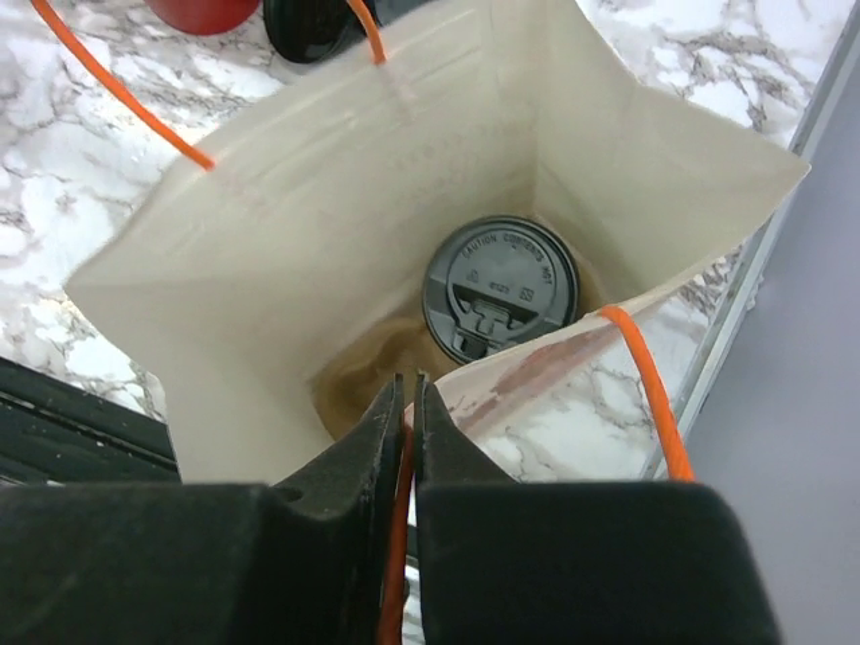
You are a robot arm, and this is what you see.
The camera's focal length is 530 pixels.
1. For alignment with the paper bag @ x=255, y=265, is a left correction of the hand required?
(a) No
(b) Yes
(b)
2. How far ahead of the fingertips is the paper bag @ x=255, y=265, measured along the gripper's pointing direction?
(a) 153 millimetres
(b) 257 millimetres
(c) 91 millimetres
(c)
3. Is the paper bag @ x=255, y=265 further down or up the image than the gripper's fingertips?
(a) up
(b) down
(a)
